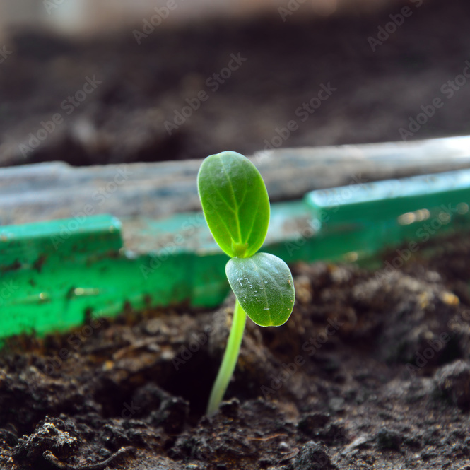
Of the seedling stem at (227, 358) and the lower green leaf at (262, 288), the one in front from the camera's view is the lower green leaf.
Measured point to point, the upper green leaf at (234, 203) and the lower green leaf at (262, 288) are 2.3 centimeters apart.
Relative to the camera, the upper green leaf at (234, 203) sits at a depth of 17.2 centimeters.
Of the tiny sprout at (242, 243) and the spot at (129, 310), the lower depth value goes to the tiny sprout at (242, 243).
